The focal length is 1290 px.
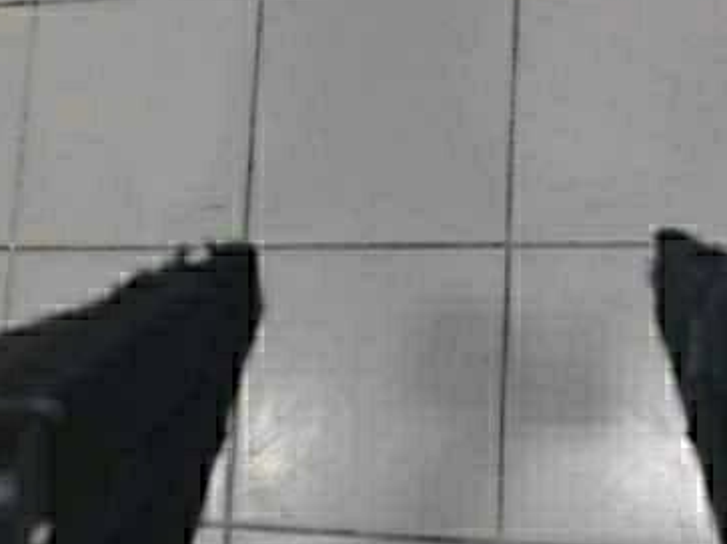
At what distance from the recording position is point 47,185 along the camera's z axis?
56.41 inches

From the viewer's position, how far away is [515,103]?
1228 millimetres

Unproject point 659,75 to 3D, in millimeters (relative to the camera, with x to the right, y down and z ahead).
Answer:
(275, -183, 1179)

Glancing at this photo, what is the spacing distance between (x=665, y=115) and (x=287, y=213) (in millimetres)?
387

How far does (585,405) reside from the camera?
45.94 inches

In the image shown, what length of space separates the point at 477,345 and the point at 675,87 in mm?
303

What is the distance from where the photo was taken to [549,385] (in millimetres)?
1181

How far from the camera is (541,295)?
3.920ft

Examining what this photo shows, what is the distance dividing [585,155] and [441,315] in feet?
0.67

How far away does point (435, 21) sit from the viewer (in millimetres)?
1271

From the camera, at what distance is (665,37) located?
1180 mm

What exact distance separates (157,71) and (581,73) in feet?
1.53

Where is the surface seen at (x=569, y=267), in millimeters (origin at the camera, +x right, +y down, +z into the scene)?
(190, -4, 1187)

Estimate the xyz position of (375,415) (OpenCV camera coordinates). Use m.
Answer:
(0.012, 0.136, 1.241)

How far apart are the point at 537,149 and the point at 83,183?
0.50m

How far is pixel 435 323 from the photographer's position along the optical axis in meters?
1.23

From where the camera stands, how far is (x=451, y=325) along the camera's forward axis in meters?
1.22

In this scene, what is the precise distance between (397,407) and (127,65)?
487 millimetres
